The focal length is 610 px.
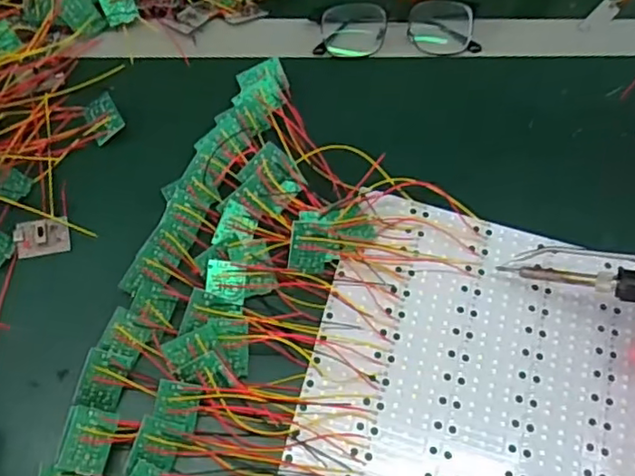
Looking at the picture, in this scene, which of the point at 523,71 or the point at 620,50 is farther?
the point at 620,50

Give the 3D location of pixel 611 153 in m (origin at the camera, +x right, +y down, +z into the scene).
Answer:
(0.228, -0.066, 0.509)

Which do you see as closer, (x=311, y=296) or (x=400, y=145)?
(x=311, y=296)

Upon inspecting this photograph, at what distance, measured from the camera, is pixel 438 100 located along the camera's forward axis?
0.530 metres

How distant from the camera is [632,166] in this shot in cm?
50.8

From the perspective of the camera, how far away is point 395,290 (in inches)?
16.79

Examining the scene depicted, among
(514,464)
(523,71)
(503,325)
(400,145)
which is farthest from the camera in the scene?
(400,145)

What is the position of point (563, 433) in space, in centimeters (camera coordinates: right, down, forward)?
(15.2, 12.2, 39.6)

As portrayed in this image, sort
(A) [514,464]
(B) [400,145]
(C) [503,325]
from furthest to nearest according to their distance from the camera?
1. (B) [400,145]
2. (C) [503,325]
3. (A) [514,464]

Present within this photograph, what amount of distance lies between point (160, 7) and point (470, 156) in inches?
11.32

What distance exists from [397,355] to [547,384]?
0.097 metres

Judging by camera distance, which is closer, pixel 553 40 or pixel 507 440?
pixel 507 440

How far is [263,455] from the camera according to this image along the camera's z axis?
367mm

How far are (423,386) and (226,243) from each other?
158 millimetres

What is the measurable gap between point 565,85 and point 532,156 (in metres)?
0.063

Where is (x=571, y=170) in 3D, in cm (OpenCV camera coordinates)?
(19.9, -5.3, 51.2)

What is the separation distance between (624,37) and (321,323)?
1.243ft

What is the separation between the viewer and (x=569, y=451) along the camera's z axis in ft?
1.285

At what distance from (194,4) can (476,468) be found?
42.1 cm

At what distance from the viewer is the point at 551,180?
514 millimetres

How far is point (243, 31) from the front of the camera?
521 mm

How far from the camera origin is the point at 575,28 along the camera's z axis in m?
0.565

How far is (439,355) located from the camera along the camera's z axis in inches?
16.11
